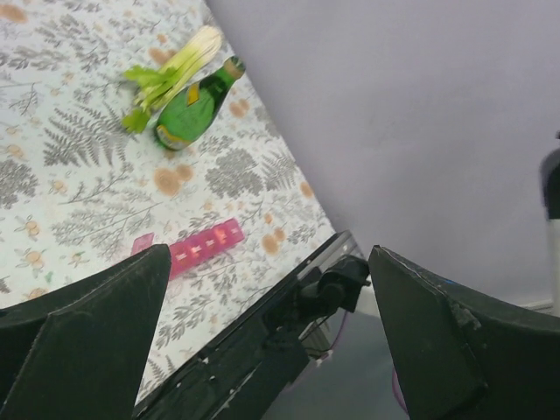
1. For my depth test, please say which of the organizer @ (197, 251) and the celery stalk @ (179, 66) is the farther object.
Farther: the celery stalk
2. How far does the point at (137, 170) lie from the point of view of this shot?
Looks like 50.1 cm.
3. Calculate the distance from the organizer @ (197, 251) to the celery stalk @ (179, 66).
Approximately 34.9 cm.
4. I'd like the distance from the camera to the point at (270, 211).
It's 67.9 cm away.
